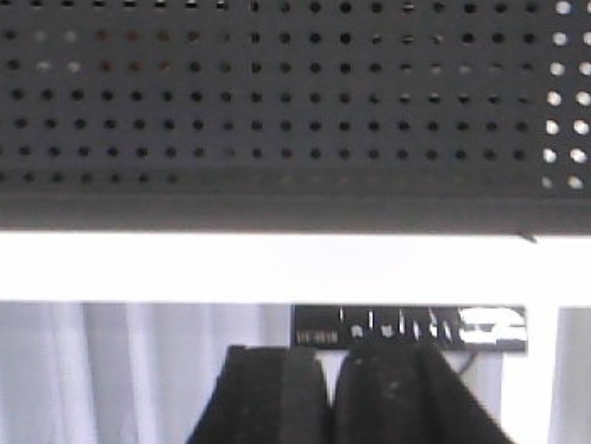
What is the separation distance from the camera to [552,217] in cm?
46.1

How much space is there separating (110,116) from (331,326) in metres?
0.165

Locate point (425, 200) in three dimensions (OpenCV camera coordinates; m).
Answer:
(0.073, -0.012, 0.463)

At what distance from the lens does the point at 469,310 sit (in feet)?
1.481

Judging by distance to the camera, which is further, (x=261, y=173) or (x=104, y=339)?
(x=104, y=339)

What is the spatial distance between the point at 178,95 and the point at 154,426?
96.2 centimetres

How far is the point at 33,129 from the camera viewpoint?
46.1 centimetres

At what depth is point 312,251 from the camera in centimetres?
46.4

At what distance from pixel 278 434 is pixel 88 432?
4.403ft

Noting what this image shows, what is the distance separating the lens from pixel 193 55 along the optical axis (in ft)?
1.446

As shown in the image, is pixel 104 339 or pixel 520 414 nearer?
pixel 520 414

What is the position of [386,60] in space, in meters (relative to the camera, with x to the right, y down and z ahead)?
(0.048, -0.086, 0.435)

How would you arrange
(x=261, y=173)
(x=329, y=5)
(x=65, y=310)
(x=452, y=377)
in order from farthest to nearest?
(x=65, y=310) → (x=261, y=173) → (x=329, y=5) → (x=452, y=377)

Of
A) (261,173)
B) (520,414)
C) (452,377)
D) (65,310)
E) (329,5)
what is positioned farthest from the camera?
(65,310)

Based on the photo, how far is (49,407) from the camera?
1.402 meters

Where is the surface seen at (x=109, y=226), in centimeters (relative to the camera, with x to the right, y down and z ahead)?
(-10.5, 0.2, 48.0)

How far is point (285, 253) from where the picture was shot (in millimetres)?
463

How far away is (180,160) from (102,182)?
4.6 cm

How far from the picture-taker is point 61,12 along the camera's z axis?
43.7 centimetres

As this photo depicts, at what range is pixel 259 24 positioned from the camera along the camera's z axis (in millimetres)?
433

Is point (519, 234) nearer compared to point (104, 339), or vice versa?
point (519, 234)

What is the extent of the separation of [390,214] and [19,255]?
8.17 inches

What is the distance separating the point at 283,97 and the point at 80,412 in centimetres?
101.3
